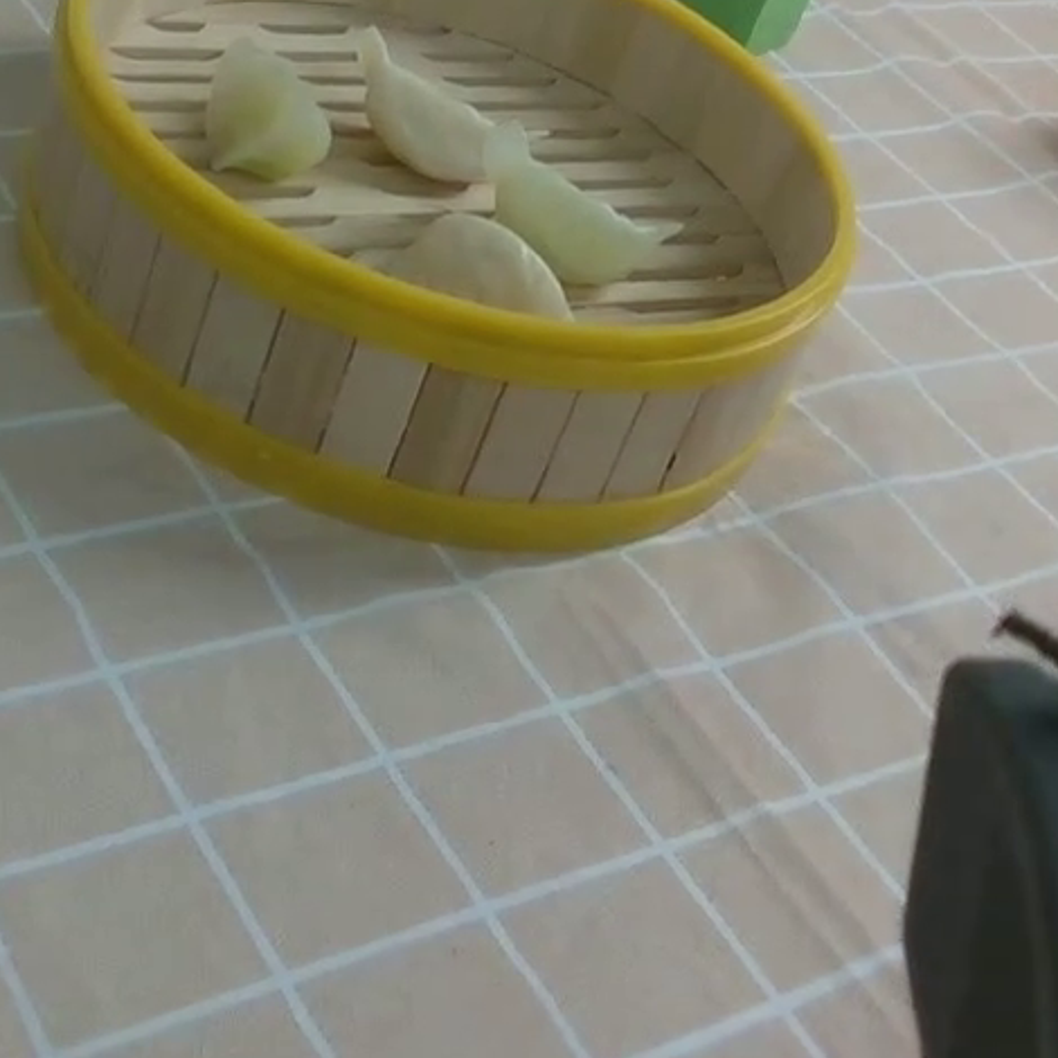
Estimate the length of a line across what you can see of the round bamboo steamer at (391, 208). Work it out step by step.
True size ≈ 20.3 cm
Edge pixels: (54, 64), (788, 379)
Size in pixels = √((788 − 54)² + (379 − 64)²) = 799 px
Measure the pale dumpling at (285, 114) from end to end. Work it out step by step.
True size ≈ 3.4 cm
Edge pixels: (208, 97), (329, 124)
Size in pixels = √((329 − 208)² + (124 − 97)²) = 124 px
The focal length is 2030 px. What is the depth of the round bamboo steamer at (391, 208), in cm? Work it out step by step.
Depth = focal length × true size ÷ size in pixels = 2030 × 20.3 ÷ 799 = 51.6 cm
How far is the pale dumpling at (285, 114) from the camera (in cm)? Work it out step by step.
Depth = focal length × true size ÷ size in pixels = 2030 × 3.4 ÷ 124 = 55.7 cm
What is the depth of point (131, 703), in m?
0.432
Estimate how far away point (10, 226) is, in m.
0.553
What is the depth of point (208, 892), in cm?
39.9
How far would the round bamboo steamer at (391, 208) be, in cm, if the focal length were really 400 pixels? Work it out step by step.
Depth = focal length × true size ÷ size in pixels = 400 × 20.3 ÷ 799 = 10.2 cm
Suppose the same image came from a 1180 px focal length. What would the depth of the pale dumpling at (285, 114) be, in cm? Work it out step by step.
Depth = focal length × true size ÷ size in pixels = 1180 × 3.4 ÷ 124 = 32.4 cm
